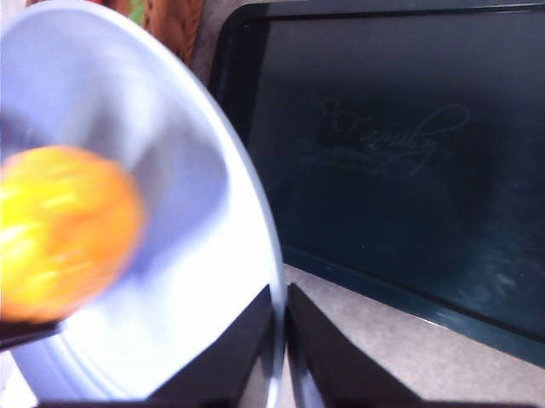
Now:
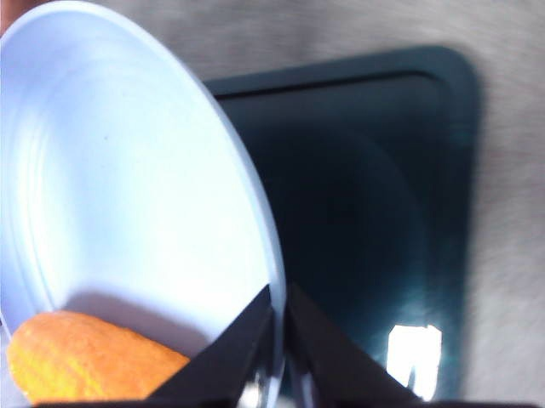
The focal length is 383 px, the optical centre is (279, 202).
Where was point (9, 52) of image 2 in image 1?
out of view
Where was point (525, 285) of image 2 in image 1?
out of view
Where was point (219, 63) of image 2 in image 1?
out of view
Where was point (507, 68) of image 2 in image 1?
out of view
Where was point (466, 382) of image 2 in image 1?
out of view
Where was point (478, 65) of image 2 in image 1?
out of view
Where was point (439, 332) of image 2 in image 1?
out of view
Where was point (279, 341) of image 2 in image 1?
on the gripper
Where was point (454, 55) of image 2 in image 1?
out of view
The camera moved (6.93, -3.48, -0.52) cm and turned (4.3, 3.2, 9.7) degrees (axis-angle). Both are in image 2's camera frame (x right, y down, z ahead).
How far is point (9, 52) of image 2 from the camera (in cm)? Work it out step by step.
Same point in image 1: out of view, so can't triangulate
Depth by eye ≈ 16.4 cm
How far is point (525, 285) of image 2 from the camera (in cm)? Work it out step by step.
Same point in image 1: out of view, so can't triangulate
Depth by eye ≈ 14.7 cm
